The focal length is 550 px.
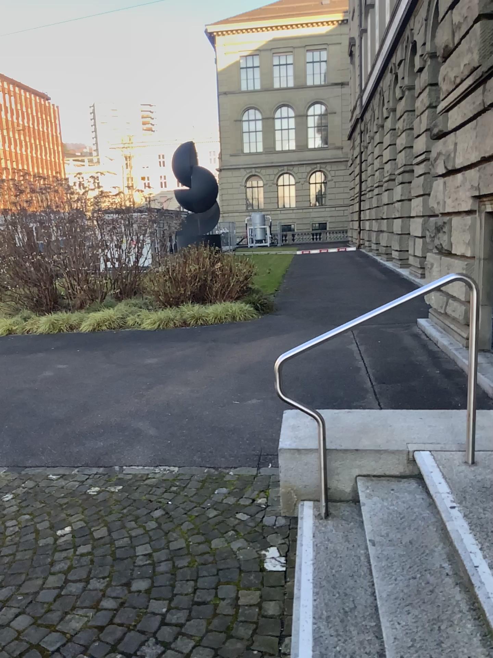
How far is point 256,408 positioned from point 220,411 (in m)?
0.32

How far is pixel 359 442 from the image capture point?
10.2 feet

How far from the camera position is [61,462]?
160 inches

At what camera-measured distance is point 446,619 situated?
190 cm

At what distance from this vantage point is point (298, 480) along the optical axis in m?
3.10

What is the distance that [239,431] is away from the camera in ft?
14.5

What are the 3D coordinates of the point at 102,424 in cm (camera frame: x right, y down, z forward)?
(-123, 88, 472)

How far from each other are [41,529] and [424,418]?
2325mm

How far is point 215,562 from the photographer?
271cm

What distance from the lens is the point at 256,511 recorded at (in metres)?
3.14

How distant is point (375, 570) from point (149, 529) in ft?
4.54

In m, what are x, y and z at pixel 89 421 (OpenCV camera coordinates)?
(-1.36, 0.87, 4.78)

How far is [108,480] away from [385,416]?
190 centimetres

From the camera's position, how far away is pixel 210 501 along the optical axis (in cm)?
332

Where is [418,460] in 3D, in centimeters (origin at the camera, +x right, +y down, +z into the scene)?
(85, 68, 266)

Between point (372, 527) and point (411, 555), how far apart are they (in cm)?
24

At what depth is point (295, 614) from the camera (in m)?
2.21
